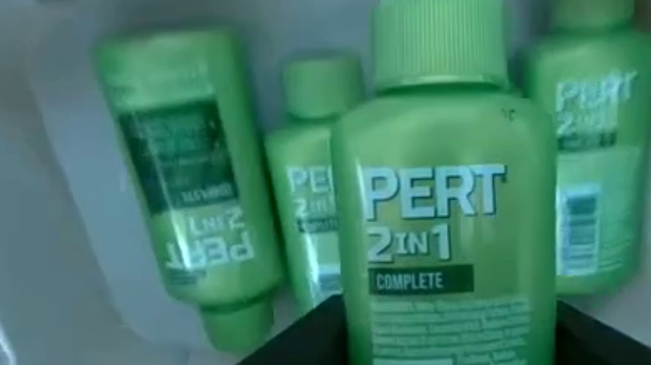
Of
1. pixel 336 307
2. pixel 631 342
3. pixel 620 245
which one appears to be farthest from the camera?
pixel 620 245

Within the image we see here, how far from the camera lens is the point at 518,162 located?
0.255 ft

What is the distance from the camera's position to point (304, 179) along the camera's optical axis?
0.501 ft

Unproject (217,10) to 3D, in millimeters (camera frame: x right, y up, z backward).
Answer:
(-30, 49, -165)

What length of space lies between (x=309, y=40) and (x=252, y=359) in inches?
4.50

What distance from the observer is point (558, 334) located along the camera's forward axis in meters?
0.086

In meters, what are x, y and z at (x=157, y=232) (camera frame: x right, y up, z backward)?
(-0.047, -0.015, -0.163)

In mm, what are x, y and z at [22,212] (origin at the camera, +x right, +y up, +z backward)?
(-87, -9, -169)

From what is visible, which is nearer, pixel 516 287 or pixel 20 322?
pixel 516 287

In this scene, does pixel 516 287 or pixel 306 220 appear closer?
pixel 516 287

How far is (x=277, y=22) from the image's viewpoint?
166 mm

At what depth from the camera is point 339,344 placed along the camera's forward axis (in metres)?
0.087

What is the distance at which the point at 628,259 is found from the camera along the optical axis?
143 millimetres

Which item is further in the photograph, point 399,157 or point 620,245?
point 620,245

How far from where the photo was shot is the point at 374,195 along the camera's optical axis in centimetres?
8.1

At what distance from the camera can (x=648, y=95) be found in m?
0.133

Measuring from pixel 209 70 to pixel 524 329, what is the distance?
0.363ft

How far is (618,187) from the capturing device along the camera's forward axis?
5.39 inches

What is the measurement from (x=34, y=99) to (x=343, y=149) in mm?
127

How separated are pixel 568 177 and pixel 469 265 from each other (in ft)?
0.246

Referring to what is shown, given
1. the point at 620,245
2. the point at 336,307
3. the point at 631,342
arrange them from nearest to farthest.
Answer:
the point at 631,342, the point at 336,307, the point at 620,245

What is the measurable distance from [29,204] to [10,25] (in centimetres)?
5.0

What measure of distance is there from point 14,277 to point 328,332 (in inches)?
4.41
